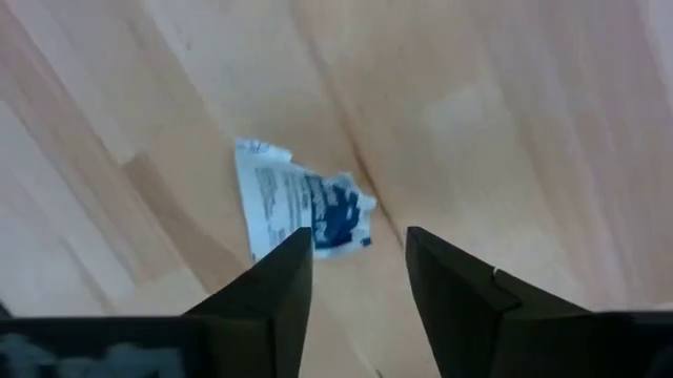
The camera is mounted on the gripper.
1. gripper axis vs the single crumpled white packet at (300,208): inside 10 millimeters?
No.
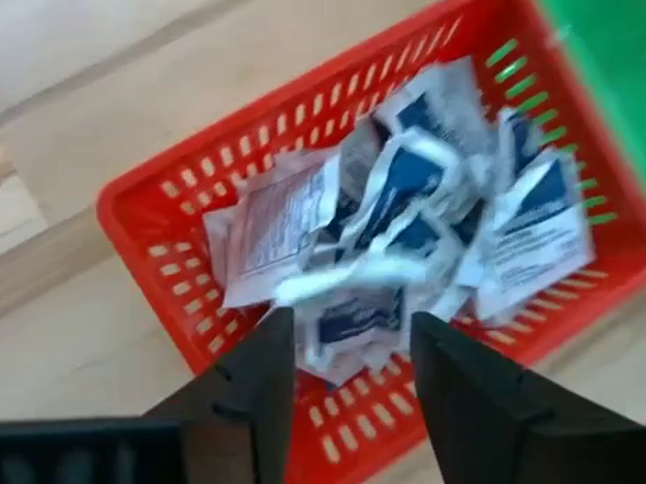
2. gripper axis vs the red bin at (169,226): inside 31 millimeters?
No.
